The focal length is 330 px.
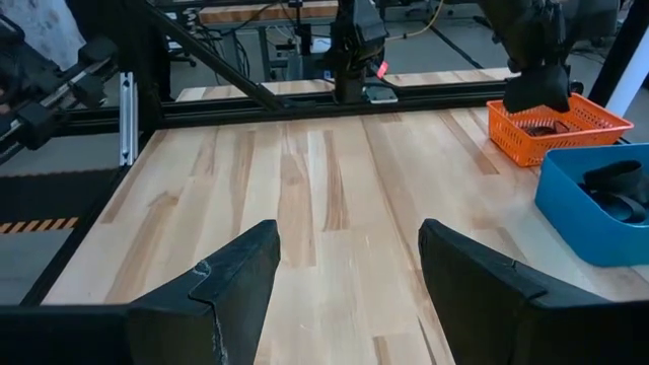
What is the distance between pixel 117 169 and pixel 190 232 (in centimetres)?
20.8

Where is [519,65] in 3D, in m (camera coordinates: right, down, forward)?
(0.243, -0.141, 0.403)

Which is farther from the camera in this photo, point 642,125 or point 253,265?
point 642,125

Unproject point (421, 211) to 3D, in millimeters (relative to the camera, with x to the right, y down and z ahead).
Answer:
(120, 39, 402)

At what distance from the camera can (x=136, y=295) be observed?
0.324m

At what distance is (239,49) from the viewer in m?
1.618

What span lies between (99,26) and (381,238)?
19.85 inches

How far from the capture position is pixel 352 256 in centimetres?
35.4

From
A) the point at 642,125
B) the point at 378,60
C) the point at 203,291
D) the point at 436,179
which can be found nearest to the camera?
the point at 203,291

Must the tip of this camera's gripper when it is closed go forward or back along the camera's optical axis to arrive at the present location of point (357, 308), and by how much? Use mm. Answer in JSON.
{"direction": "forward", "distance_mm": 195}

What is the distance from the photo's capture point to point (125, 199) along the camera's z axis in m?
0.442

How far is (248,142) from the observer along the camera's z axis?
0.547 meters

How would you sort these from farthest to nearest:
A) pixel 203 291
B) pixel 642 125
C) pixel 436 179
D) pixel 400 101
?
pixel 642 125, pixel 400 101, pixel 436 179, pixel 203 291

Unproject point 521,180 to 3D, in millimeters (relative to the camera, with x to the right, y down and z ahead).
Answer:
(266, 2, 438)

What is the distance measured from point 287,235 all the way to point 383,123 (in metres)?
0.299

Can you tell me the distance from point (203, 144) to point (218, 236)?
22.0cm

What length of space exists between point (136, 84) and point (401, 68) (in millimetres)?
2826

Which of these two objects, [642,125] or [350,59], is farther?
[642,125]

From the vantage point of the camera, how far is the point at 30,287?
0.346 metres

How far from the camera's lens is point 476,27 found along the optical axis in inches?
155.75

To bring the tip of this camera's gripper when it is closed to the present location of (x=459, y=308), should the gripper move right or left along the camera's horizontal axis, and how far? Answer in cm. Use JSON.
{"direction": "right", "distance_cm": 2.3}

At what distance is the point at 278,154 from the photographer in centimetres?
51.5

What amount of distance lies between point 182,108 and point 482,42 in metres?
3.770

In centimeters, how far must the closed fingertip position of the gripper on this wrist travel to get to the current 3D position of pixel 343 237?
26.9

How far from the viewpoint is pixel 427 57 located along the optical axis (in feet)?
10.619

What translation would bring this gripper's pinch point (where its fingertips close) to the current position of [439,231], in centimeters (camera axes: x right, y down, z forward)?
(2.3, -0.4, -1.6)

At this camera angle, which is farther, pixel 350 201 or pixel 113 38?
pixel 113 38
